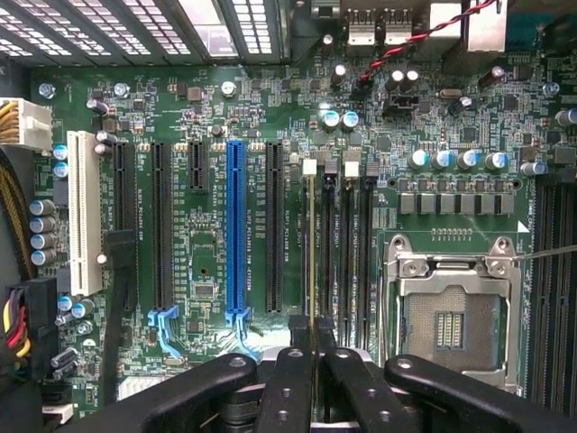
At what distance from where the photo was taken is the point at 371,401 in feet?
0.263

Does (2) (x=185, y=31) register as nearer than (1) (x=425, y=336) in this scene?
Yes

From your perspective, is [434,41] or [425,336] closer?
[434,41]

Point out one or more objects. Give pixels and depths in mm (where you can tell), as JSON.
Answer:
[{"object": "board", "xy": [207, 236], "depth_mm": 198}, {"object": "CPU socket", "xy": [448, 326], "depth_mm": 194}, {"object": "ram", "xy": [312, 253]}]

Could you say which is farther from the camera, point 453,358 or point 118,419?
point 453,358

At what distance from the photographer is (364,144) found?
192 mm

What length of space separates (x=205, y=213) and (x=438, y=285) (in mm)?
132

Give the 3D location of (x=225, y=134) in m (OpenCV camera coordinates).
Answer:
(-0.034, -0.047, 0.194)

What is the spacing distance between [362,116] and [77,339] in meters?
0.205

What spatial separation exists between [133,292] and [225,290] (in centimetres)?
5.2

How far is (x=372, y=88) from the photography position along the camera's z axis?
0.587 ft

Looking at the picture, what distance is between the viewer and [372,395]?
83 mm

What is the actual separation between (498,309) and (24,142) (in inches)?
10.32

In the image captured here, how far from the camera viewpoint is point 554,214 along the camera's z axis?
0.190m

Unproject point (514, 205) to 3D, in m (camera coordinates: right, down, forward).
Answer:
(0.123, -0.009, 0.191)

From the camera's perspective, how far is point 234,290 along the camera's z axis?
191 millimetres

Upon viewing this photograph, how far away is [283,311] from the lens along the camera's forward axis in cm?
19.8

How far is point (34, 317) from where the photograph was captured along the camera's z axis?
0.595ft
